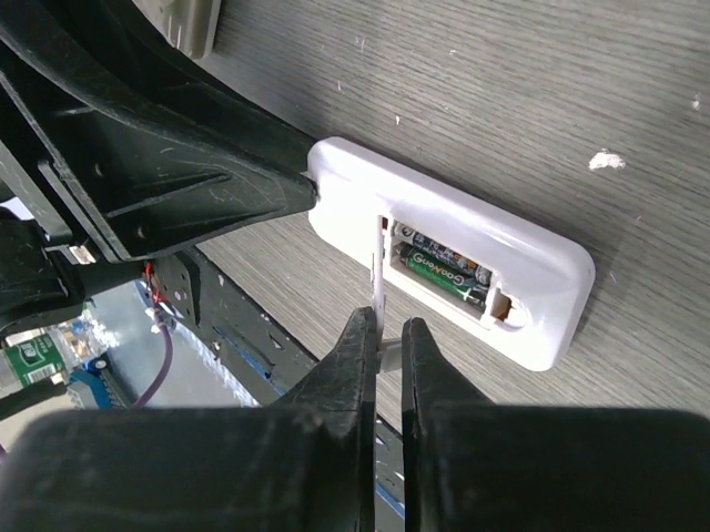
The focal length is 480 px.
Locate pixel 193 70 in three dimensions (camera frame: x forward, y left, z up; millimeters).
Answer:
(208, 67, 82)

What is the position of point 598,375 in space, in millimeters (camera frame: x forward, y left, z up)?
(163, -87, -39)

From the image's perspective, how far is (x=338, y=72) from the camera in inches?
7.99

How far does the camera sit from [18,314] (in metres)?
0.376

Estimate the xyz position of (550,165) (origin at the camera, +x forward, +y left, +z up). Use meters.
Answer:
(0.148, -0.063, 0.032)

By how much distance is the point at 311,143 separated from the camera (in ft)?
0.724

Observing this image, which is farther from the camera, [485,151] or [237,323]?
[237,323]

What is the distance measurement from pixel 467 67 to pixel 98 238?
0.155 metres

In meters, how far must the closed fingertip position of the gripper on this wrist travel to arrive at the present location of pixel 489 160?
0.067

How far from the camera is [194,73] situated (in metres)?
0.207

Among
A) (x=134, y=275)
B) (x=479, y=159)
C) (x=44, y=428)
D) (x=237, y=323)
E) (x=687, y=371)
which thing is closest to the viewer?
(x=44, y=428)

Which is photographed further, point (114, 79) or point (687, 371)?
point (114, 79)

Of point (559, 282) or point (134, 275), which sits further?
point (134, 275)

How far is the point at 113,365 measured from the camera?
2.733ft

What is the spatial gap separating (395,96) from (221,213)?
0.087m

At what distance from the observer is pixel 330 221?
213mm

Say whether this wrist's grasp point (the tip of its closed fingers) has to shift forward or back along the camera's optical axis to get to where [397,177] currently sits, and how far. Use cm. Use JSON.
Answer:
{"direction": "forward", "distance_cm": 2.9}

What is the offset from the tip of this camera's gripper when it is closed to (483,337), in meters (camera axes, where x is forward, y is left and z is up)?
(0.020, -0.034, -0.008)

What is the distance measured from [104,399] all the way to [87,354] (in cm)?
9.5

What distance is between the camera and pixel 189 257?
15.98 inches

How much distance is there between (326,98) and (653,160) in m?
0.139

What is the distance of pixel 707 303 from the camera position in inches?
5.02

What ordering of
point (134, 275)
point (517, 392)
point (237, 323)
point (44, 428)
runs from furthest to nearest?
point (134, 275)
point (237, 323)
point (517, 392)
point (44, 428)

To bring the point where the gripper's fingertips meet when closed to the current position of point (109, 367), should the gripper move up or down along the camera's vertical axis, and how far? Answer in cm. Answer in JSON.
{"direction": "down", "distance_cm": 15.4}

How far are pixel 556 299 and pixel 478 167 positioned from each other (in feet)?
0.181

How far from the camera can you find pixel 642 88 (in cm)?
12.1

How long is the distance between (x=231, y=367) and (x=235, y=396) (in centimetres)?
3.9
